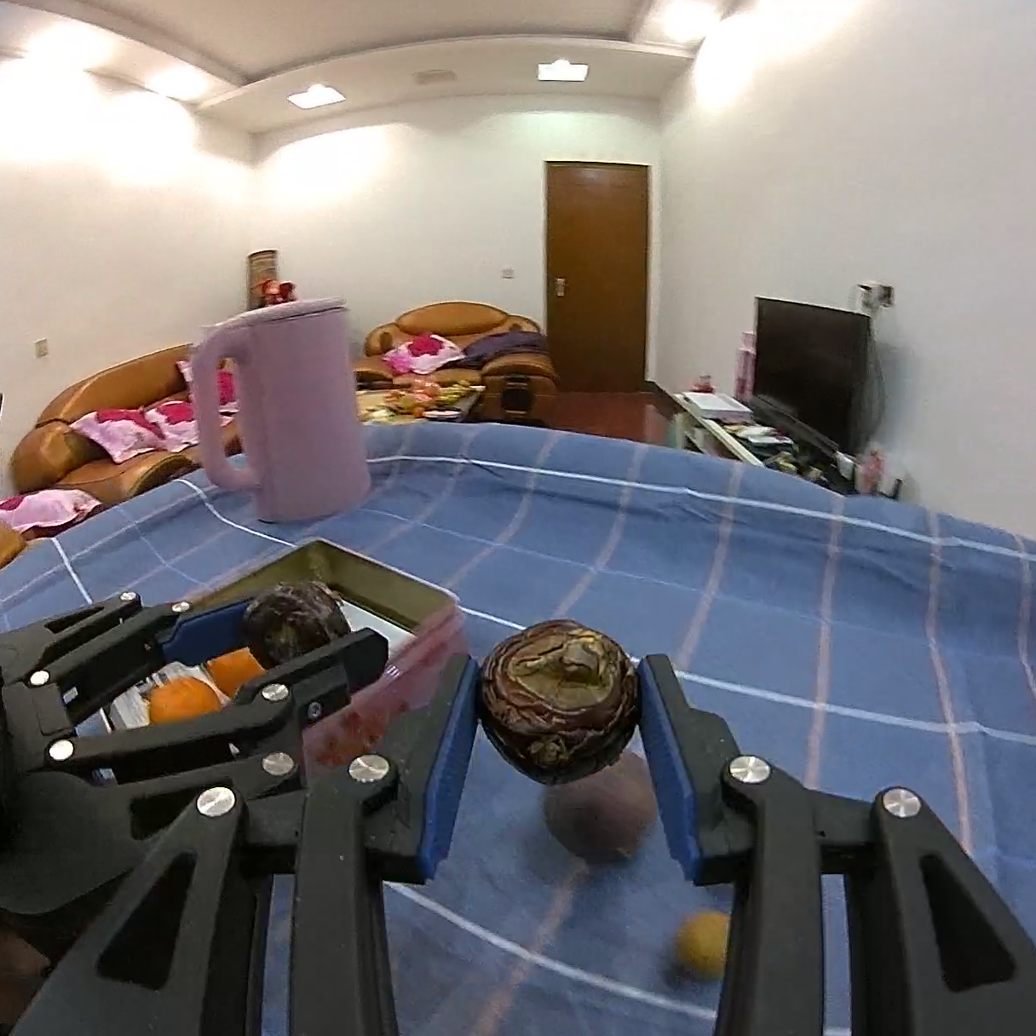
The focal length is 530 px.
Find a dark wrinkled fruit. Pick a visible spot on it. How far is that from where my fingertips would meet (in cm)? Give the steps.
Where the fingertips would meet: pixel (557, 677), depth ≈ 12.9 cm
Dark wrinkled fruit: pixel (559, 687), depth ≈ 10.7 cm
Forward = object depth − fingertip depth = 10.7 − 12.9 = -2.2 cm
Right of the fingertips ≈ 0.0 cm
Down from the fingertips ≈ -0.4 cm
Straight-line distance = √(forward² + right² + down²) = √((-2.2)² + 0.0² + (-0.4)²) = 2.2 cm
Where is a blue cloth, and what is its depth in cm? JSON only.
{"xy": [871, 645], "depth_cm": 30.7}
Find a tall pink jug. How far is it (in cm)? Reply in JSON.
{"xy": [303, 468], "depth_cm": 47.3}
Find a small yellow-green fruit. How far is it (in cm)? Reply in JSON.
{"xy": [701, 941], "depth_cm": 13.8}
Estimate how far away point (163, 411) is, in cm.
208.4
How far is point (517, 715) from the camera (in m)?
0.10
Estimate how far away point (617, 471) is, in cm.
45.7
